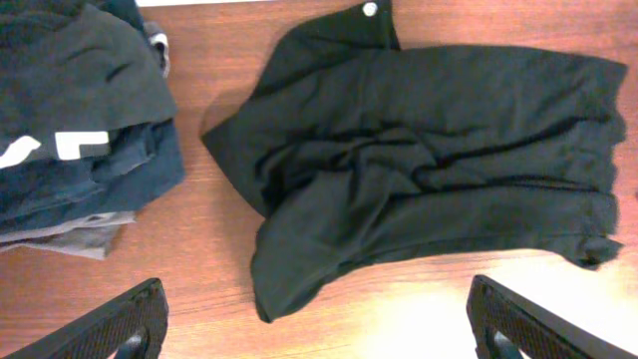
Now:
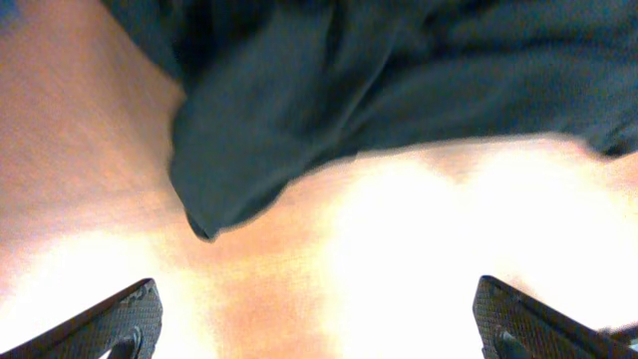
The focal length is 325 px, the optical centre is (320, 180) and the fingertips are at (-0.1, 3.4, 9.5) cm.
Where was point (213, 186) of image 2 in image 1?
[276, 279]
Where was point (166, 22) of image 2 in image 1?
[259, 183]
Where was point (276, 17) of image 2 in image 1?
[319, 177]
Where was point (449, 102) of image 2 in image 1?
[436, 223]
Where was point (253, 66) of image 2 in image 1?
[306, 202]
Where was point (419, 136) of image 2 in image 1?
[420, 248]
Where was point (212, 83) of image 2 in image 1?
[283, 213]
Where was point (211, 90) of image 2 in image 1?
[283, 217]
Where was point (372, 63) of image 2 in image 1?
[378, 200]
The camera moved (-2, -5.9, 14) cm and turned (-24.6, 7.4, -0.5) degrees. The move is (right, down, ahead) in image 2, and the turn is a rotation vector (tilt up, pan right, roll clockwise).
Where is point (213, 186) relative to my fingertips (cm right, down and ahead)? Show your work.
Same point in image 1: (276, 279)
Lens distortion: small
Corrected for the turn = (276, 279) rotated by (24.6, -7.4, 0.5) degrees = (234, 136)
Parallax in y = 136 - 186 = -50 px
Pixels from centre = 136 - 180 = -44 px
Depth = (focal length * move down - pixels from centre * move ahead) / parallax = (325 * (-5.9) - (-44) * 14) / (-50) = (-1917.5 - (-616)) / (-50) = -1301.5 / (-50) = 26.0 cm
Right of the camera = (x - centre x) * depth / focal length = (213 - 320) * 26.0 / 325 = -8.6 cm
Down from the camera = (y - centre y) * depth / focal length = (186 - 180) * 26.0 / 325 = 0.5 cm
Offset = (right, down, depth) - fingertips = (-8.6, 0.5, 26.0) - (-0.1, 3.4, 9.5) = (-8.5, -2.9, 16.5) cm
If I closed now, would that point be between the fingertips? no
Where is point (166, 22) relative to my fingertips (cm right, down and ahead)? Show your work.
Same point in image 1: (259, 183)
Lens distortion: small
Corrected for the turn = (259, 183) rotated by (24.6, -7.4, 0.5) degrees = (206, 31)
Parallax in x = 206 - 166 = 40 px
Pixels from centre = 206 - 320 = -114 px
Depth = (focal length * move right - pixels from centre * move ahead) / parallax = (325 * (-2) - (-114) * 14) / 40 = (-650 - (-1596)) / 40 = 946 / 40 = 23.6 cm
Right of the camera ≈ -11.3 cm
Down from the camera ≈ -11.6 cm
Offset = (right, down, depth) - fingertips = (-11.3, -11.6, 23.6) - (-0.1, 3.4, 9.5) = (-11.2, -15.0, 14.1) cm
If I closed now, would that point be between the fingertips? no
